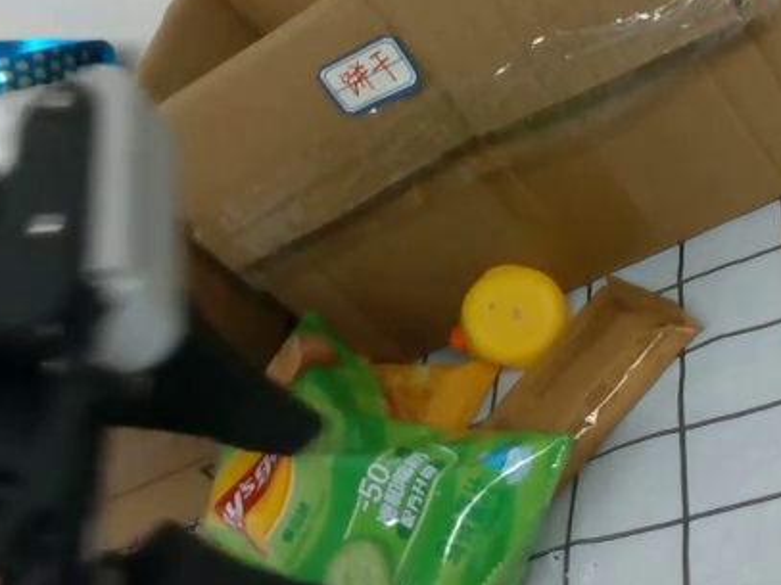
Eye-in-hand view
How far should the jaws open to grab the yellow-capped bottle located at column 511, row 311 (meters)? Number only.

0.051

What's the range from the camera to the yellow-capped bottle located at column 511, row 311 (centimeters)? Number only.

52.0

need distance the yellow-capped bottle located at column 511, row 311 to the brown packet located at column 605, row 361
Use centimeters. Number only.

5.8

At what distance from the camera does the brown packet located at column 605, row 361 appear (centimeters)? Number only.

47.9

